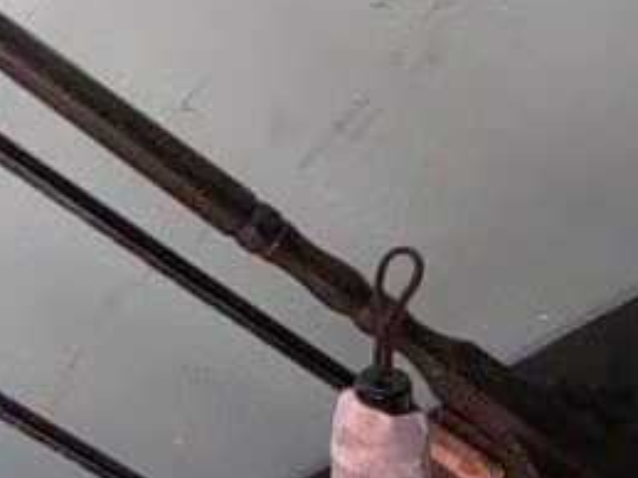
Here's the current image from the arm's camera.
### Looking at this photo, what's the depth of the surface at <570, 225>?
44.1 cm

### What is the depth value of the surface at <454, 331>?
51.3 cm

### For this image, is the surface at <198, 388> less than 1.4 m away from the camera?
yes

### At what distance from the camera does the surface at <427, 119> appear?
41.9 cm

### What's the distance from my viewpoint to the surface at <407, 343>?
26.7 cm

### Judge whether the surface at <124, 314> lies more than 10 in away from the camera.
yes

